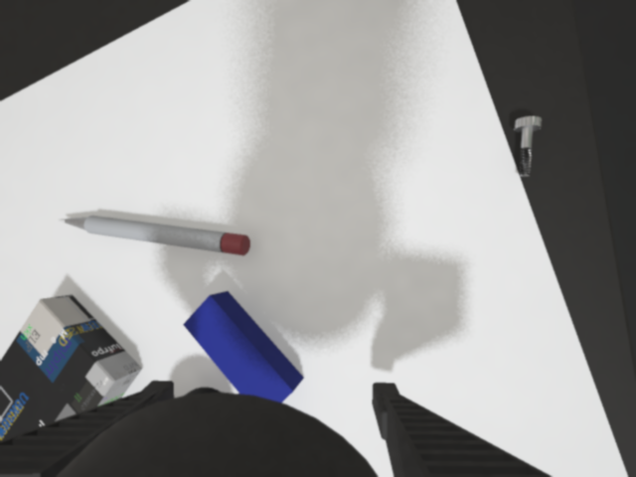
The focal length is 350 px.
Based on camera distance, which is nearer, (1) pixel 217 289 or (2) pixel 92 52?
(1) pixel 217 289

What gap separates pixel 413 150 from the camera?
0.16m

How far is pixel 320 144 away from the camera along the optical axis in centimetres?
17.3

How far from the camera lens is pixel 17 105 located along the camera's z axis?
22.4cm

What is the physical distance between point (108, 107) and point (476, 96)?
0.666 feet

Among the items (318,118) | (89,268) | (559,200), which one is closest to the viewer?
(559,200)

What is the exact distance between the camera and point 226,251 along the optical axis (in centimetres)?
17.5

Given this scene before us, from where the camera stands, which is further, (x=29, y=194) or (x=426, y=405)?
(x=29, y=194)

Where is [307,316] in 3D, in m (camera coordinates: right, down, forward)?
(-0.005, 0.039, 0.172)

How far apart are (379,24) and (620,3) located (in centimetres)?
100.7

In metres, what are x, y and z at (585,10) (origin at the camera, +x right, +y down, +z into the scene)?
(0.625, -0.533, 0.807)

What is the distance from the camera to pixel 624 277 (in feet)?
2.53

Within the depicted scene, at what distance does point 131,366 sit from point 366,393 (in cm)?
12.8

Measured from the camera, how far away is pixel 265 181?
0.589 feet

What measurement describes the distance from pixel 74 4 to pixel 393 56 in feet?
0.67

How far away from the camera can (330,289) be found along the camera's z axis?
0.556 feet

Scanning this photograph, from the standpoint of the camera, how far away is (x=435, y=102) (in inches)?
6.31
